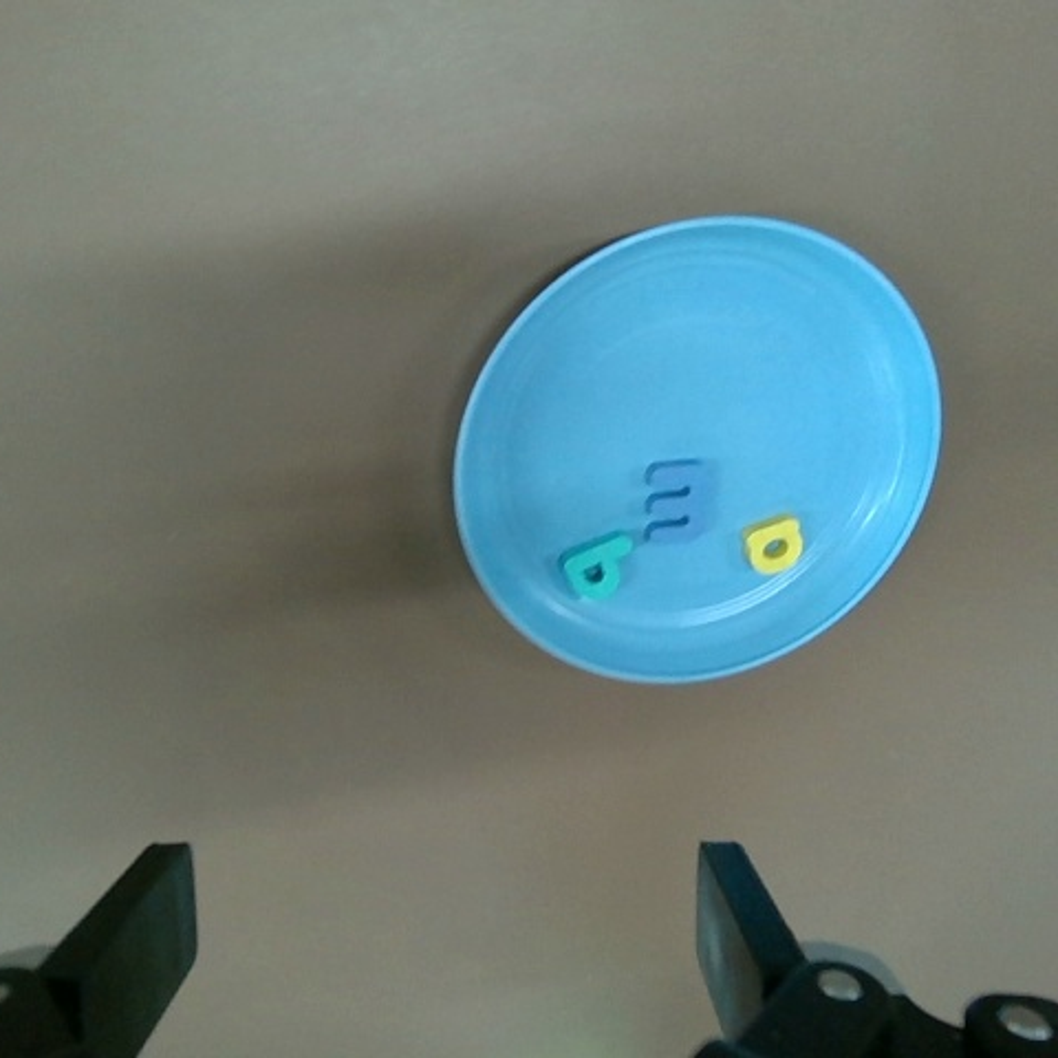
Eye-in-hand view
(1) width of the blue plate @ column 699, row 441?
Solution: 7.7 inches.
